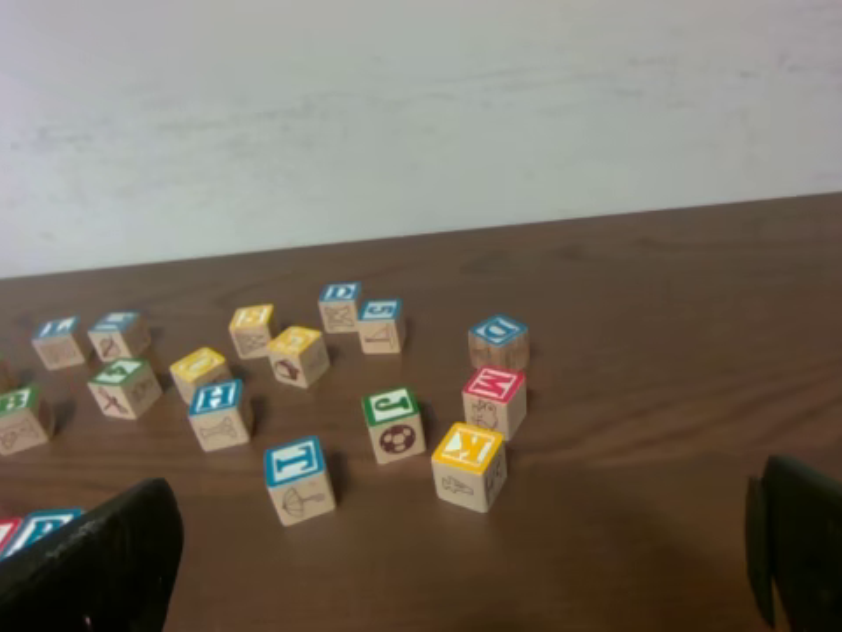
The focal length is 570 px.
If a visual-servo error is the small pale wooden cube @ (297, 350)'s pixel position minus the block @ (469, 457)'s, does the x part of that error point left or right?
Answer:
left
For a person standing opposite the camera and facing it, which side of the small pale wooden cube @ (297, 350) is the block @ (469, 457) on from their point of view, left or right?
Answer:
left
